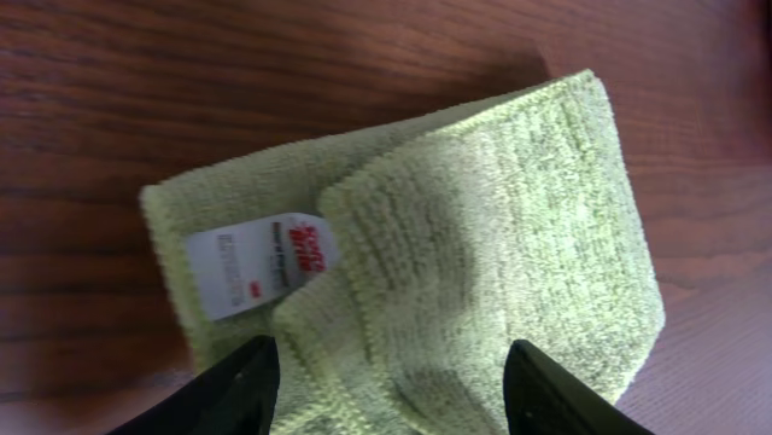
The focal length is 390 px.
I'm curious how long the white tag at <258, 257> is. Give it in cm.
Answer: 3.2 cm
For the cloth at <473, 195> and the white tag at <258, 257>, which is farther from the camera?
Answer: the cloth
The white tag at <258, 257> less wide than 4.7 cm?
Answer: yes
